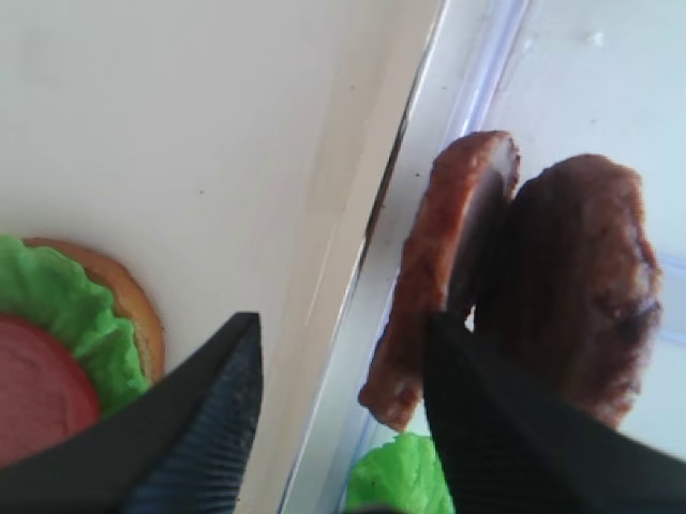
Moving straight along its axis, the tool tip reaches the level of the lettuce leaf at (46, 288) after 6.6 cm.
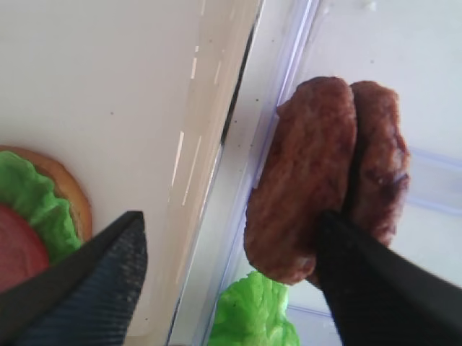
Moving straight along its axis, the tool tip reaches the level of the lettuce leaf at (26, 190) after 6.8 cm.
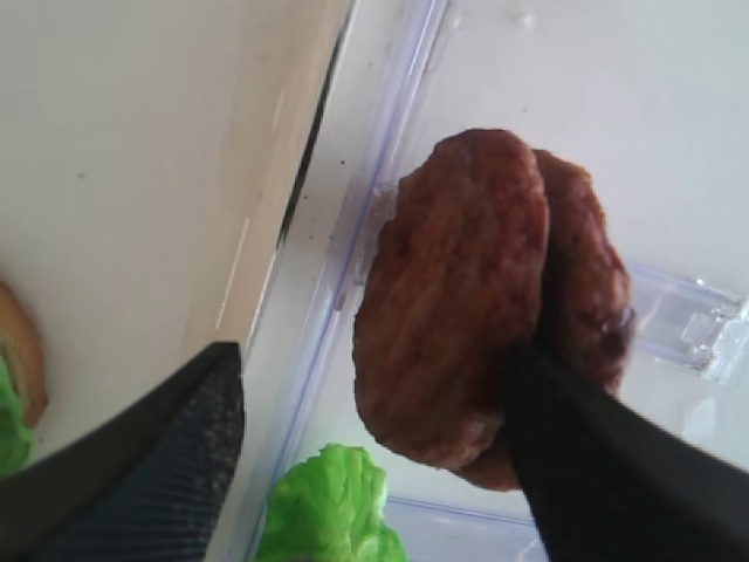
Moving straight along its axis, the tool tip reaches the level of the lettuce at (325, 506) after 6.4 cm.
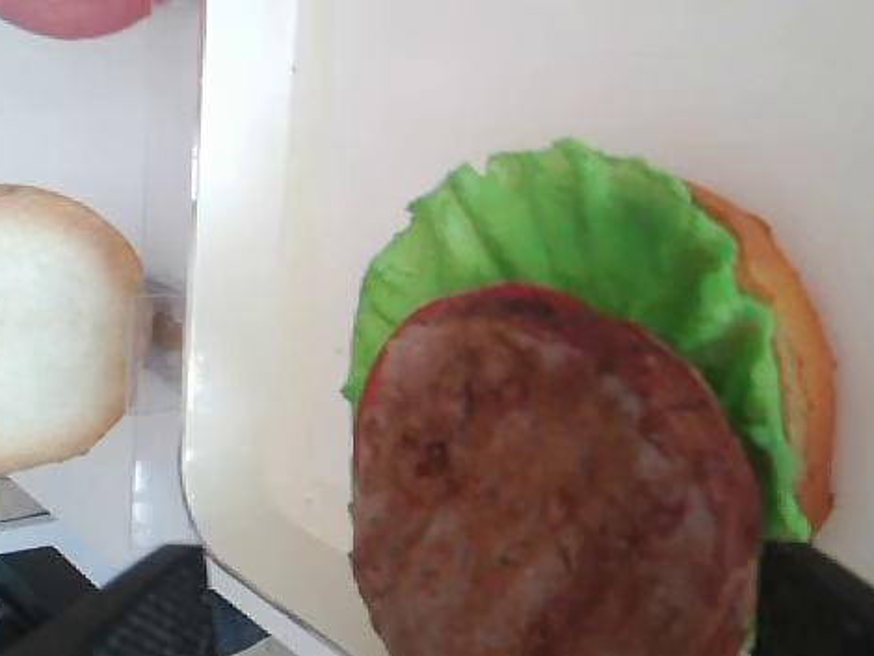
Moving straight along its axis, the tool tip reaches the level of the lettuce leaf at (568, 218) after 7.7 cm.
